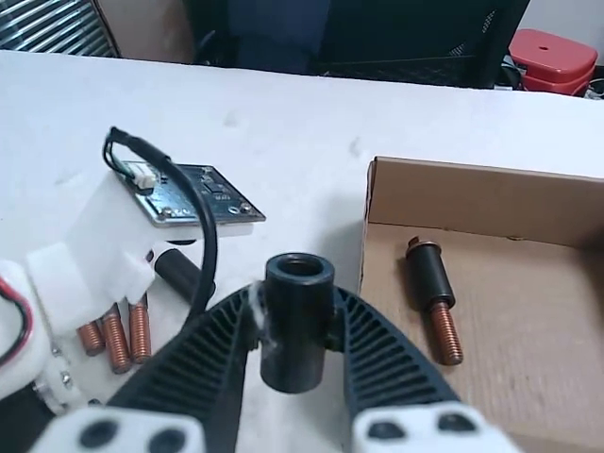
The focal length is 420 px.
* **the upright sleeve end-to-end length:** 1.6 inches
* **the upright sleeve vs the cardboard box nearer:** the upright sleeve
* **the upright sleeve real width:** 0.8 inches
